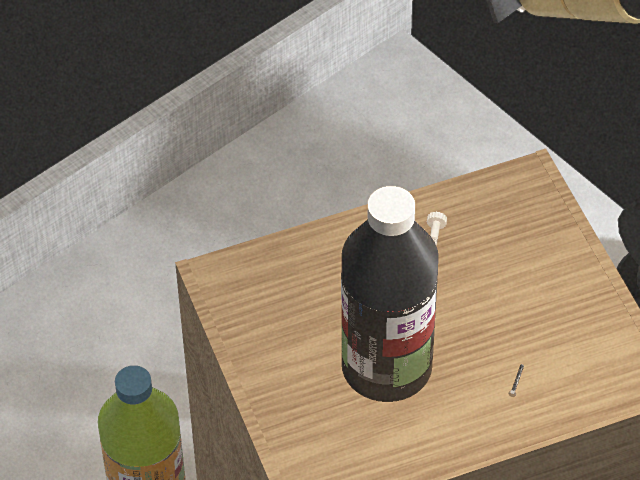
The range from the camera to the bolt at (436, 224) is 1.61 m.
By my estimate, the bottle at (388, 300) is 1.43 m from the camera.
The bolt at (436, 224) and the spot at (20, 395) are 0.59 m apart.
